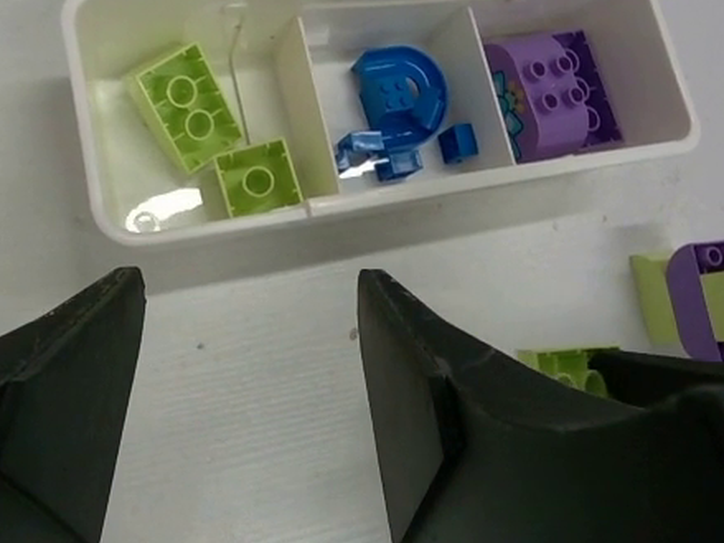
Prompt: Would nudging the lime green brick at 175,91 leftward in the camera's view give it more room from the purple brick at 535,63?
(A) yes
(B) no
Response: (A) yes

Prompt: Would panning the wrist camera slightly right bring the lime green brick at 175,91 nearer the image centre?
(A) yes
(B) no
Response: (B) no

Prompt: Which one is the better candidate to cover up the other by being placed over it, the white tray at 282,38 or the lime green brick at 175,91?
(A) the white tray
(B) the lime green brick
Response: (A) the white tray

